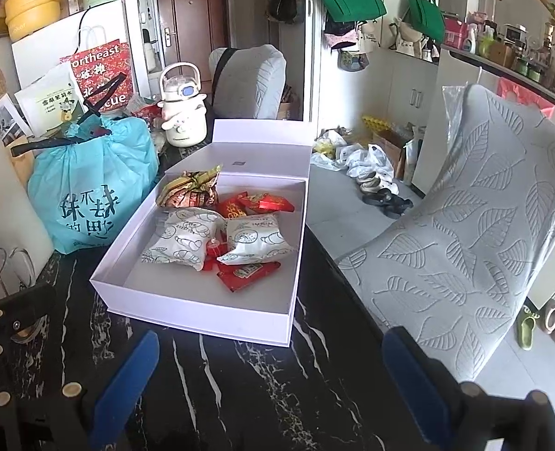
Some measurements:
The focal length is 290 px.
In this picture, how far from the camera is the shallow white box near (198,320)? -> Measured from the camera, the shallow white box near (198,320) is 26.5 centimetres away.
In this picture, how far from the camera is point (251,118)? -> Measured from the camera, point (251,118) is 61.5 centimetres away.
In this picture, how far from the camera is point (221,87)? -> Measured from the camera, point (221,87) is 82.6 centimetres away.
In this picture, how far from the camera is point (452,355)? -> Measured from the camera, point (452,355) is 50.5 centimetres away.
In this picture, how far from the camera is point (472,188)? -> Measured from the camera, point (472,188) is 64.6 centimetres away.
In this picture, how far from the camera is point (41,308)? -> Measured from the camera, point (41,308) is 11.1 centimetres away.
